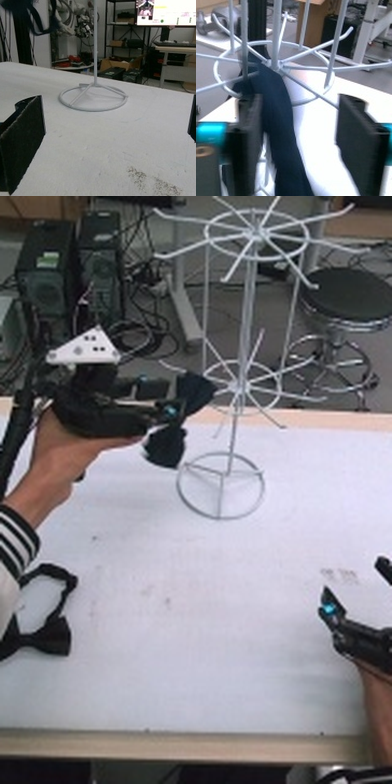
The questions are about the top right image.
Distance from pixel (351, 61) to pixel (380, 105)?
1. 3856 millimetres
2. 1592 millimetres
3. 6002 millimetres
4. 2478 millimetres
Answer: 2
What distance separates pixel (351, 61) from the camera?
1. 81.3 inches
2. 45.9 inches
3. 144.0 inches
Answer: 1
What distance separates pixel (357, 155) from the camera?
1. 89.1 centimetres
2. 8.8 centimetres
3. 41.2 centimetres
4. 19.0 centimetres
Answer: 2
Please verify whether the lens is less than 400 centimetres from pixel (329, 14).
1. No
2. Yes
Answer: 2
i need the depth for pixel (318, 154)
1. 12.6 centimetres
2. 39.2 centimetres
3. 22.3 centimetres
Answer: 2
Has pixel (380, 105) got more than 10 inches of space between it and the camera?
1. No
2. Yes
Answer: 2
